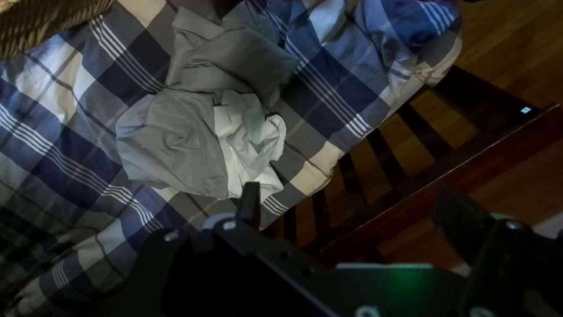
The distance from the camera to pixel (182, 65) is 65.3 centimetres.
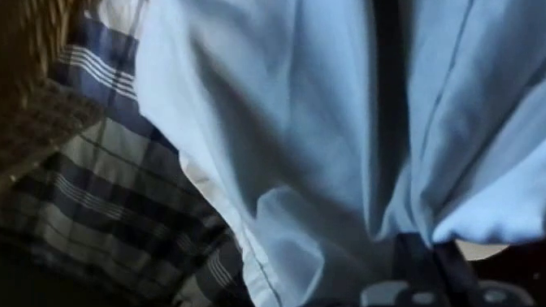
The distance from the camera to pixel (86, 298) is 152.6 centimetres.
